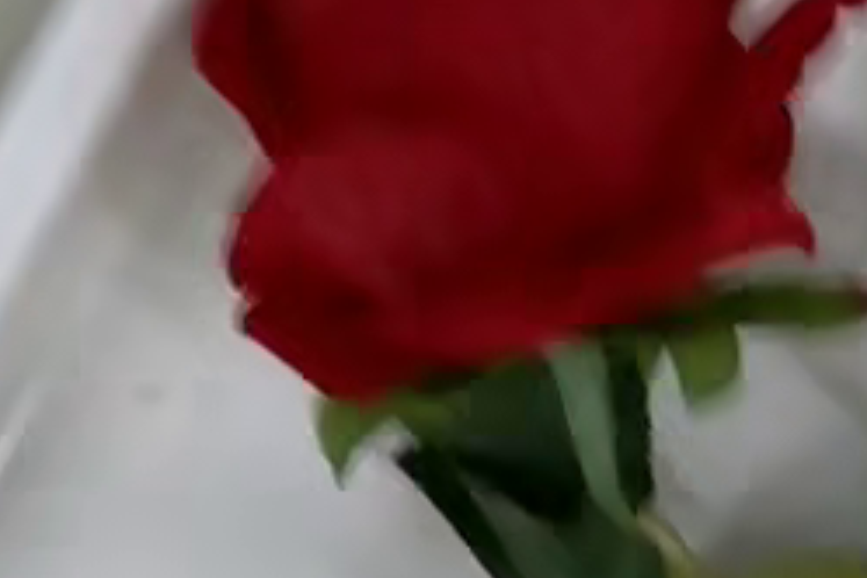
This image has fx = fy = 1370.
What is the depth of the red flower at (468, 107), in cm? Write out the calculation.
True size ~ 6.6 cm
Edge pixels: (260, 143), (823, 48)
Apparent size = sqrt((823 - 260)**2 + (143 - 48)**2) = 571 px
Depth = focal length * true size / apparent size = 1370 * 6.6 / 571 = 15.8 cm
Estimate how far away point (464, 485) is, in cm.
21.1
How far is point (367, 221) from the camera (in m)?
0.16
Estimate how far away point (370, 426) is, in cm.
17.8
